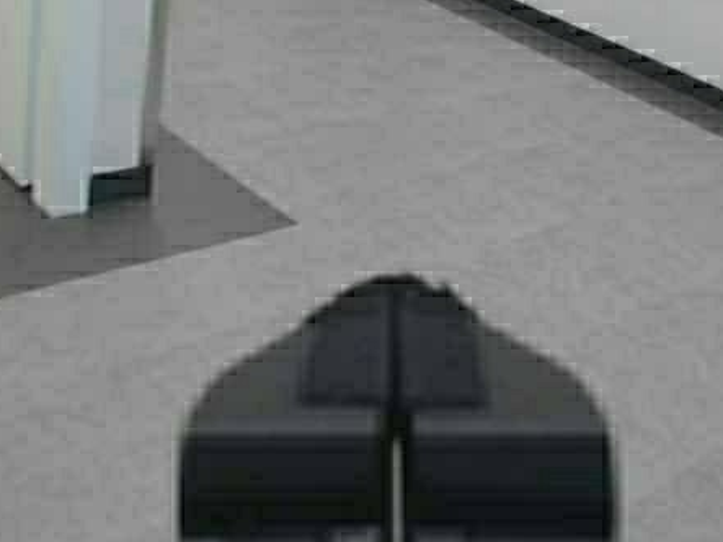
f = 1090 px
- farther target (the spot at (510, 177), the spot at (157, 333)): The spot at (510, 177)
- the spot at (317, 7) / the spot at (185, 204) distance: 6.6 feet
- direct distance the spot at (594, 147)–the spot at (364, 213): 3.7 feet
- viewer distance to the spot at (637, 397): 7.5 feet
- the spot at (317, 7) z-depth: 14.6 feet
